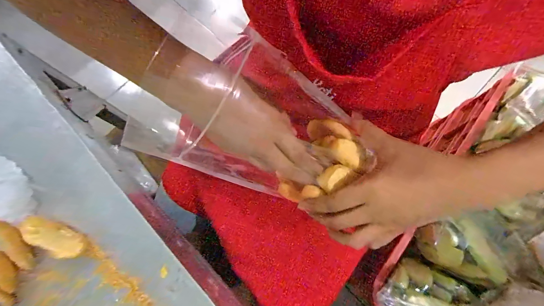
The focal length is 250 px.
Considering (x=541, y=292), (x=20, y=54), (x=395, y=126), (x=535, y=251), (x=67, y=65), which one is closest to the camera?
(x=395, y=126)

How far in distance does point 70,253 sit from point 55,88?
1.334ft

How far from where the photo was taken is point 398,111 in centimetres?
26.0

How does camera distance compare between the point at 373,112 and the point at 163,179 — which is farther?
the point at 163,179

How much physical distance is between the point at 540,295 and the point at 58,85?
93.4cm

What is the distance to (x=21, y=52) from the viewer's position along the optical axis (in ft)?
1.594

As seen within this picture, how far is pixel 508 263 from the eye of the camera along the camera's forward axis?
0.385m

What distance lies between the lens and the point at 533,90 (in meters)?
0.429

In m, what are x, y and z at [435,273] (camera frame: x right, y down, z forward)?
(0.266, 0.197, 0.401)

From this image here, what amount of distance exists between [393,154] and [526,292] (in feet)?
1.015

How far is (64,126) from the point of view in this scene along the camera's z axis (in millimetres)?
959

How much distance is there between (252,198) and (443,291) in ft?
1.192

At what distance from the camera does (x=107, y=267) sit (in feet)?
1.116

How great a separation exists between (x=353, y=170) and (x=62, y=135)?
1129 millimetres

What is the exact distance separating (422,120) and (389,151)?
1.70 inches

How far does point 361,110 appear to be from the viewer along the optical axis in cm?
27.8

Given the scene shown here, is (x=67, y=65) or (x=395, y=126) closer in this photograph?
(x=395, y=126)

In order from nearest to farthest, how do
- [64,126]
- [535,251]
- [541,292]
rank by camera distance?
[541,292], [535,251], [64,126]

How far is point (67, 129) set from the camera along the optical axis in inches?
37.94

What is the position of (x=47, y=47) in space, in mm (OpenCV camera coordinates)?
(-583, -275, 639)

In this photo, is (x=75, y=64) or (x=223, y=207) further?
(x=75, y=64)

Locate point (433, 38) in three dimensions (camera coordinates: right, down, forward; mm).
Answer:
(158, -112, 240)

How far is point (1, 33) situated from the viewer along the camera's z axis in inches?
18.03
